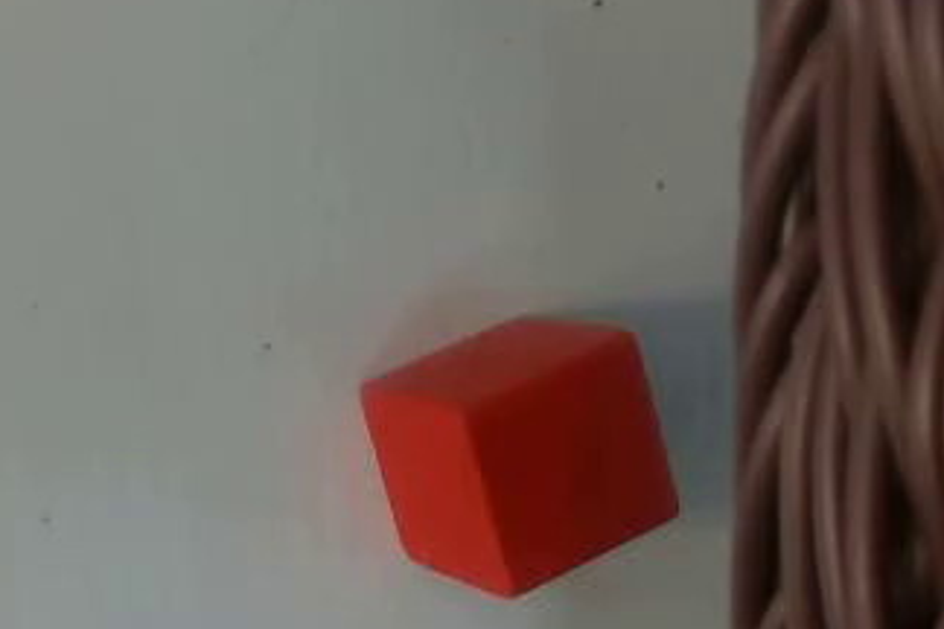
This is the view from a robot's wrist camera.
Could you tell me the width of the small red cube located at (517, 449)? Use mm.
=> About 39mm.
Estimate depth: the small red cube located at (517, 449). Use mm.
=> About 236mm.
